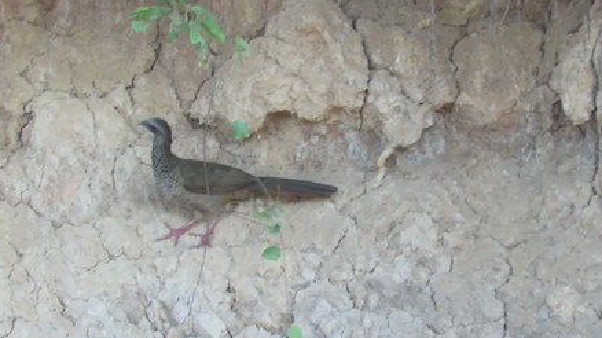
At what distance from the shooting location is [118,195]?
516 cm

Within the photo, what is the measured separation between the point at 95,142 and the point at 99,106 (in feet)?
0.51

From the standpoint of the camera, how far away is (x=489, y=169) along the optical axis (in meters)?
5.08

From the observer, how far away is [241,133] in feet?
16.1

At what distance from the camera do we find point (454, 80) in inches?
200

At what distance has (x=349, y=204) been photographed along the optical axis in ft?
16.8

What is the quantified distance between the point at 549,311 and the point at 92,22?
2.22m

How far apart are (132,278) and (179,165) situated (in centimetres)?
50

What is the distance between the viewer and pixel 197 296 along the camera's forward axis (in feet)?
15.9

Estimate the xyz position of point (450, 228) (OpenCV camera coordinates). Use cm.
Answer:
(60, 24, 496)

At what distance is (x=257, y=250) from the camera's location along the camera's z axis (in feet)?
16.4

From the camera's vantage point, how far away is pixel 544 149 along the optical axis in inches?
197

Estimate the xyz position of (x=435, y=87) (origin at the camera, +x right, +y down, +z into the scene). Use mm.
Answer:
(548, -334, 5082)

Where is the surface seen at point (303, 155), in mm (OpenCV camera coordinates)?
(9, -55, 5233)

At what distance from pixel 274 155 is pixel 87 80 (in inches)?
33.3

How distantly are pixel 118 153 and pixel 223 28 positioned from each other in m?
0.68

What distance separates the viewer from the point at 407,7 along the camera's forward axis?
5.13 meters

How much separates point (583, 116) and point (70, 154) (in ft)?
6.77
